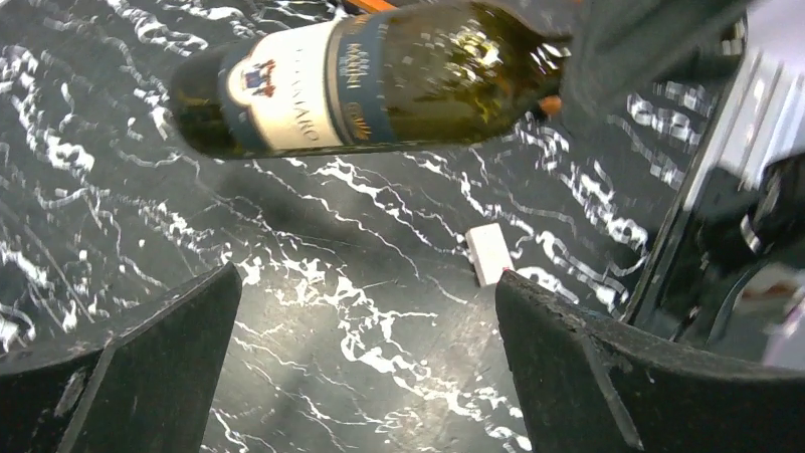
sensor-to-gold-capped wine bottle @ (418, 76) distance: 20 centimeters
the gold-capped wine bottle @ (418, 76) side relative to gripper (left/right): Right
